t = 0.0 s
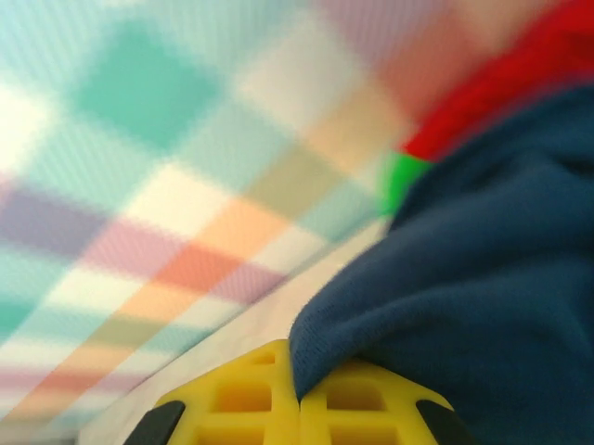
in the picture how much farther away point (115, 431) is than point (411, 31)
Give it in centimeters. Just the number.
38.4
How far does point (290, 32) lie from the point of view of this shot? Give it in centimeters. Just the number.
27.6
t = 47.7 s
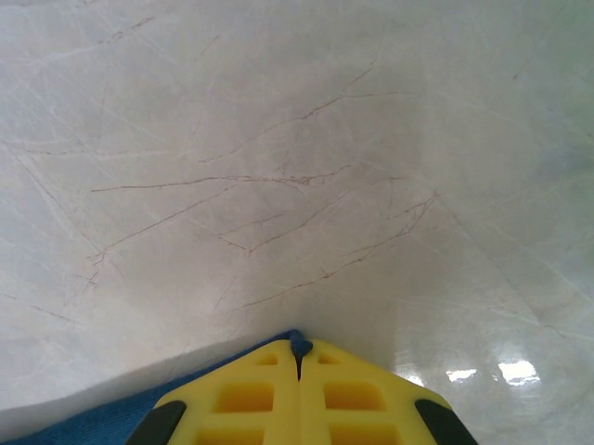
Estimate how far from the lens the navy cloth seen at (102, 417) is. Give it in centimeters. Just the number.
10.9
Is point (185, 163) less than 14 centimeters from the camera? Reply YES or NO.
YES
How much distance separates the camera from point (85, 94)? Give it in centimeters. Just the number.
8.4
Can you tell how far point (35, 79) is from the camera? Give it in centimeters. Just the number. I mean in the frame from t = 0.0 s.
25.1
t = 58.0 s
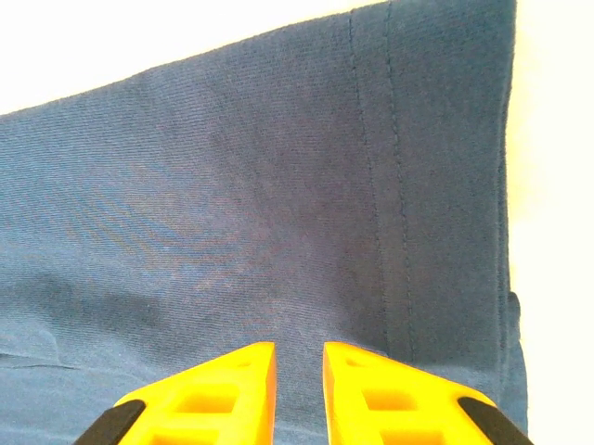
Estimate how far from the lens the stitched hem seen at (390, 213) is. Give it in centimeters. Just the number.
8.7
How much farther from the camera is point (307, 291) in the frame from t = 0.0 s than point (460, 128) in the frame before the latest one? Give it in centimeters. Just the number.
42.2
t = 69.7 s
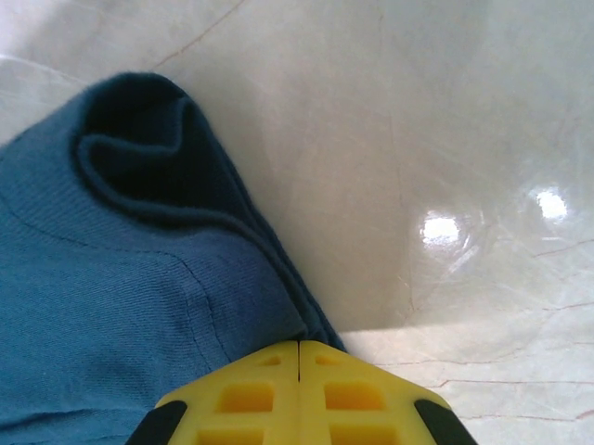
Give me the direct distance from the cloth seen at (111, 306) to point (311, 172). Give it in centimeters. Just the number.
6.0
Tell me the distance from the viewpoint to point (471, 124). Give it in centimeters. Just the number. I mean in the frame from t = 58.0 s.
7.6
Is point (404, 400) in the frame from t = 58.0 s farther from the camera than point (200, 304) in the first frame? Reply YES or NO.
NO
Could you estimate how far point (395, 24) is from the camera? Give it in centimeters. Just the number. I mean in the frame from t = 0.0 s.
29.4
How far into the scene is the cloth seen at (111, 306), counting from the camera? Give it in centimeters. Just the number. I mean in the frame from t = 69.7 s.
9.0
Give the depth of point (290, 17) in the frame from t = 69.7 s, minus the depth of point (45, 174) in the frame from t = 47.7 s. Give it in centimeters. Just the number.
-3.2
